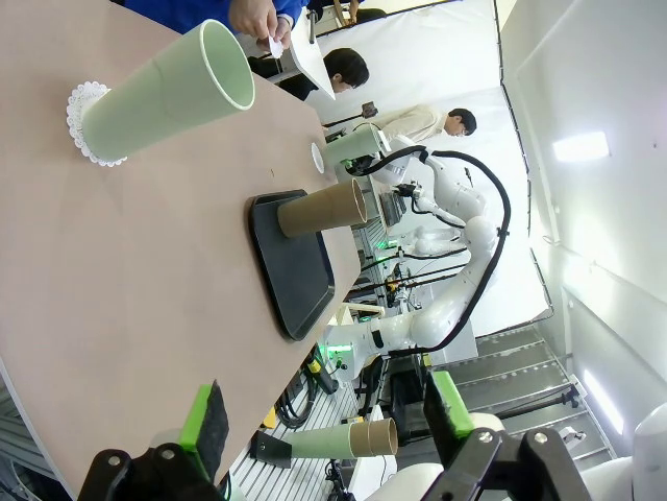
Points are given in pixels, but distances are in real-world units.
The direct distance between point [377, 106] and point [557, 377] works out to 3.6 m.
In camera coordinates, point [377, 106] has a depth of 3.0 m.
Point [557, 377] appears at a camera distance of 3.7 m.
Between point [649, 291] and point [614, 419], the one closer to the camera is point [649, 291].
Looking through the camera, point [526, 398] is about 3.6 m away.
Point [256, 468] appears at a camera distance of 0.7 m.
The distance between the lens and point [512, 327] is 3.5 m.
